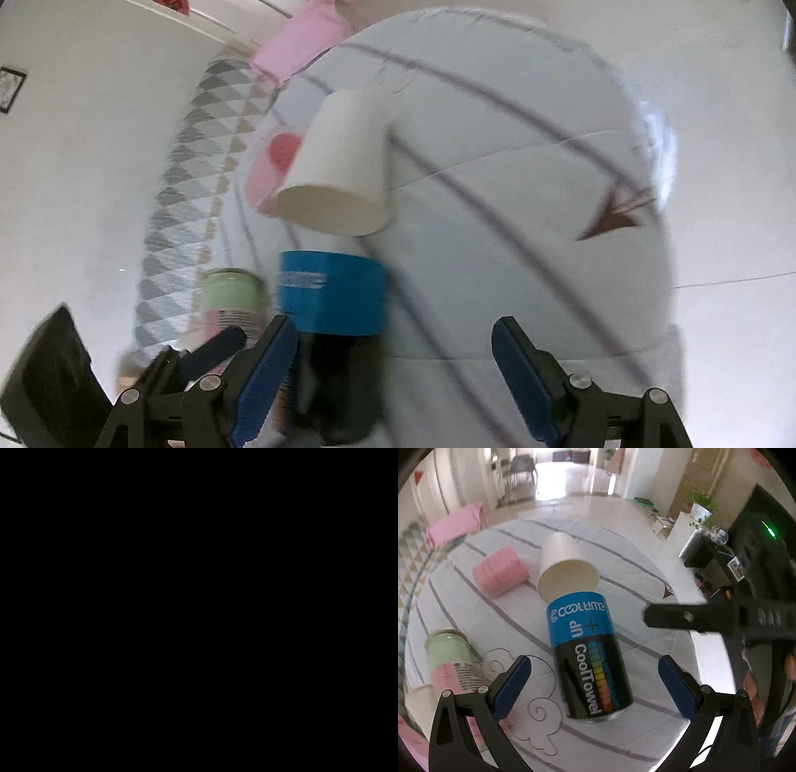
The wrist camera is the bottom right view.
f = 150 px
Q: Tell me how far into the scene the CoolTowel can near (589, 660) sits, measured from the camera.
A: 4.4 in.
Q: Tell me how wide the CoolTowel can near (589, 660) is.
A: 2.2 in.
